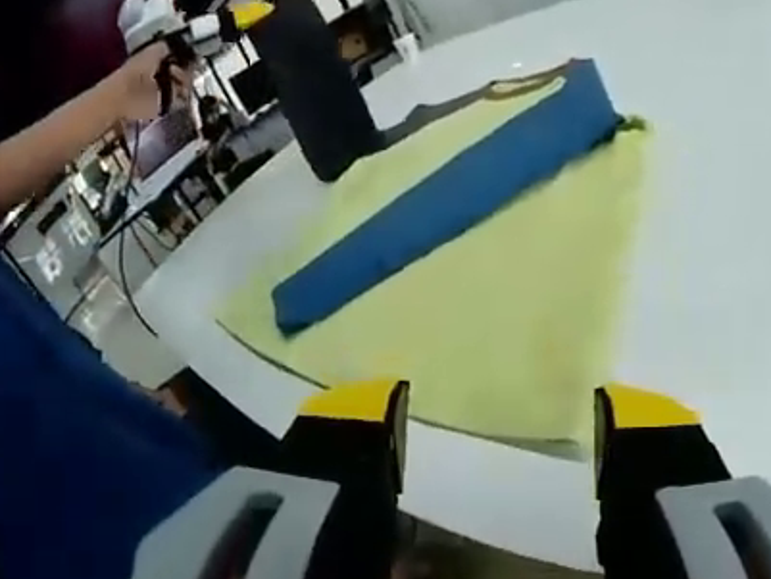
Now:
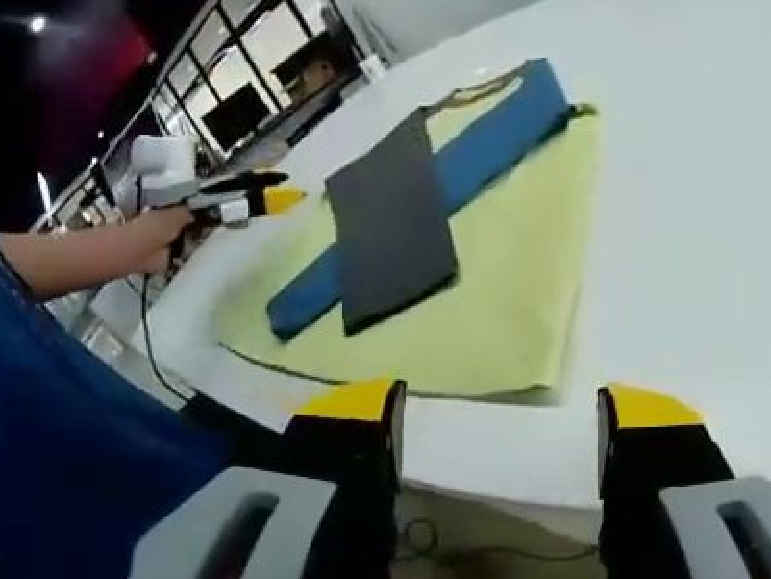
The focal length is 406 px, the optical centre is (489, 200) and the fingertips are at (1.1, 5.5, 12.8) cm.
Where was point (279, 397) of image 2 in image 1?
[282, 397]
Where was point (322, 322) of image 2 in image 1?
[331, 320]
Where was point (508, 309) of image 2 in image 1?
[537, 336]
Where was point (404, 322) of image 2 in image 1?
[421, 333]
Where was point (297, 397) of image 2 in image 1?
[300, 398]
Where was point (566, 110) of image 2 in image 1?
[613, 120]
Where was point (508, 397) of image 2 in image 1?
[532, 444]
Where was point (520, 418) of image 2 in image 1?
[542, 466]
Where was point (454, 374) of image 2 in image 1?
[473, 404]
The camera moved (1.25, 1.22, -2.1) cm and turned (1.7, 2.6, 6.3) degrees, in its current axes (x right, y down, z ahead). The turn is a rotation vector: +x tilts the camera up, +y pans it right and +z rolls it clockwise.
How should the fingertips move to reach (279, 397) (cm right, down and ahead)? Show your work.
Same point in image 1: (282, 397)
Lens distortion: too large to triangulate
Depth ≈ 22.3 cm
Right of the camera ≈ -14.1 cm
Down from the camera ≈ 13.2 cm
From the fingertips = (right, down, depth) - fingertips = (-14.1, 13.2, 22.3) - (1.1, 5.5, 12.8) = (-15.2, 7.7, 9.5) cm
If I closed now, would that point be between the fingertips? no
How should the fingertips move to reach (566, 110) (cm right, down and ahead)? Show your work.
Same point in image 1: (613, 120)
Lens distortion: too large to triangulate
Depth ≈ 33.7 cm
Right of the camera ≈ 6.6 cm
Down from the camera ≈ -7.7 cm
From the fingertips = (right, down, depth) - fingertips = (6.6, -7.7, 33.7) - (1.1, 5.5, 12.8) = (5.5, -13.2, 20.9) cm
If I closed now, would that point be between the fingertips? no
